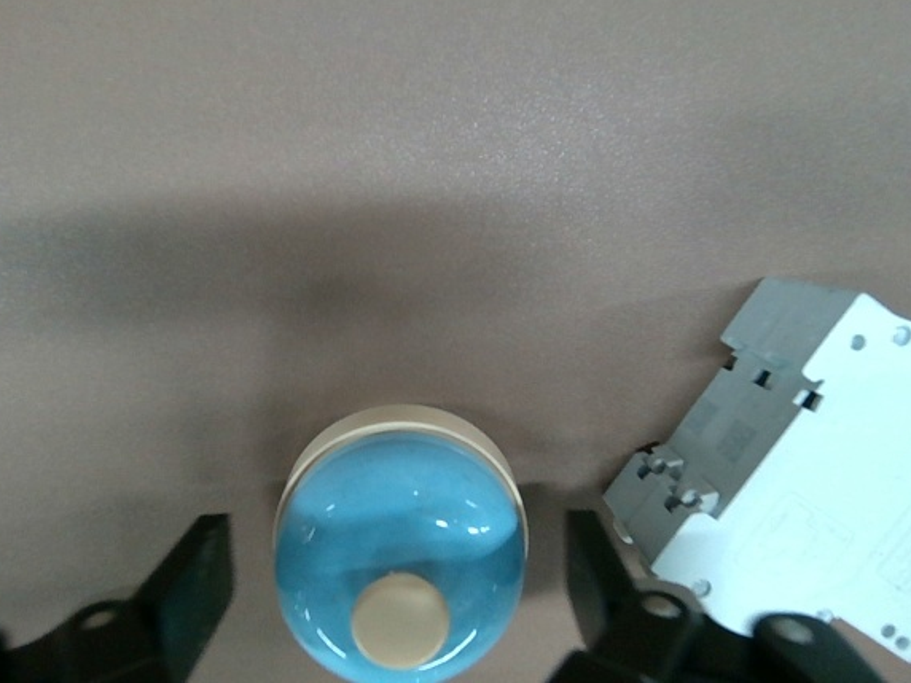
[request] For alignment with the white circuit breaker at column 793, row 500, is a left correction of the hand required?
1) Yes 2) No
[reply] 2) No
